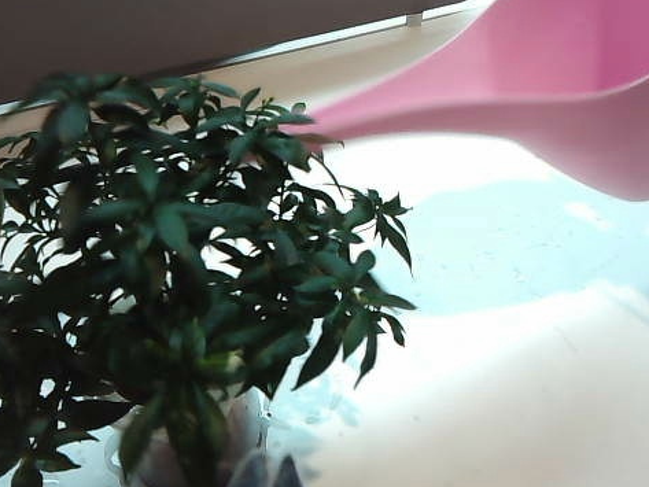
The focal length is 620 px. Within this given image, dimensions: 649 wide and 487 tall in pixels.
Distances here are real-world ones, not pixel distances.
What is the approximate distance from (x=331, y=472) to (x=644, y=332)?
1.021 feet

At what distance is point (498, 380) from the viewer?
533 millimetres

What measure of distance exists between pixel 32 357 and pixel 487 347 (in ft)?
1.27

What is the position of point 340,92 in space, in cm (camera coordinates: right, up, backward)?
(2.1, 19.4, -79.4)

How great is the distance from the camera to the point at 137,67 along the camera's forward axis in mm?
763

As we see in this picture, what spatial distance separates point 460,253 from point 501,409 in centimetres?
16.7

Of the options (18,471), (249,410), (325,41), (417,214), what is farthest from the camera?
(325,41)

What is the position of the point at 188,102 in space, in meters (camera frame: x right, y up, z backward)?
(-0.065, 0.068, -0.300)

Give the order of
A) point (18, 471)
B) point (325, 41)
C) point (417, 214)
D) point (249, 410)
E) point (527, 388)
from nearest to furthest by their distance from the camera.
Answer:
point (18, 471) → point (249, 410) → point (527, 388) → point (417, 214) → point (325, 41)

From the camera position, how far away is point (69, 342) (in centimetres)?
28.9

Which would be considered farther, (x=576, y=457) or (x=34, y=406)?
(x=576, y=457)

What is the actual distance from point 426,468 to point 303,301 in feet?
0.90

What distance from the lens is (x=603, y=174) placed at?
1.373 ft

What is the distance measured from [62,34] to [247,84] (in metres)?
0.22

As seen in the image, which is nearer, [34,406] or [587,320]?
[34,406]

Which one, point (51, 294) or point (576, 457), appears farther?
point (576, 457)

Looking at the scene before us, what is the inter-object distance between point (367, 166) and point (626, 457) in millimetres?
383

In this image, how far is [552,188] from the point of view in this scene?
0.69 m

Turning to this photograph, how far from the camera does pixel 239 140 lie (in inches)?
11.30

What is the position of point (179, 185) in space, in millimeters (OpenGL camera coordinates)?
(-65, 26, -279)

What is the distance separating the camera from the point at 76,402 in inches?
11.54

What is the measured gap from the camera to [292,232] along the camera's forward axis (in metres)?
0.29

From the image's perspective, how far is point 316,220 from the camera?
304 millimetres
